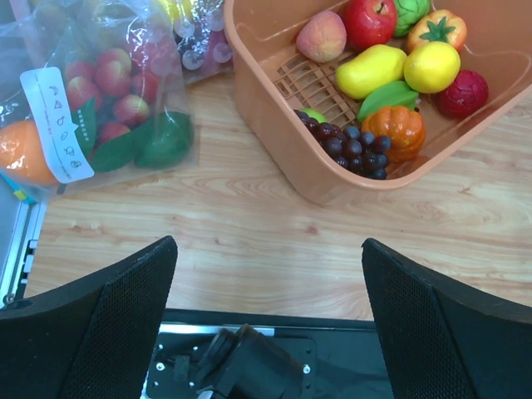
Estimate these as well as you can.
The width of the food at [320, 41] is 6.5 cm.
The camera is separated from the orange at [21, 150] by 34.2 cm.
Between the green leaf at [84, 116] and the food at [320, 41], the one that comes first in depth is the green leaf.
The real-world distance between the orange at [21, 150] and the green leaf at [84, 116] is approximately 7.9 cm.
